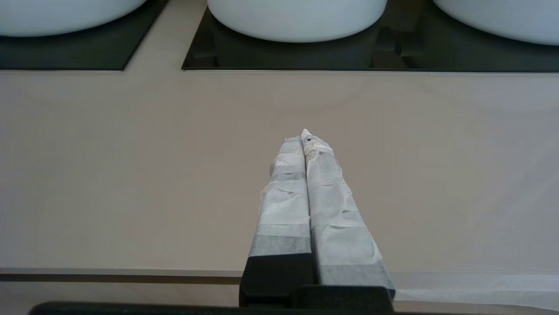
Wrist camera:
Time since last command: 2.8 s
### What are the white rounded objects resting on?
The white rounded objects are on dark, flat panels.

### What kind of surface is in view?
It is a smooth, plain, pale beige surface.

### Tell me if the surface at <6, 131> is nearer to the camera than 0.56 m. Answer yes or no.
Yes

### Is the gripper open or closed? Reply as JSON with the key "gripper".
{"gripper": "closed"}

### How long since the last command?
It has been 2.8 s since the last command.

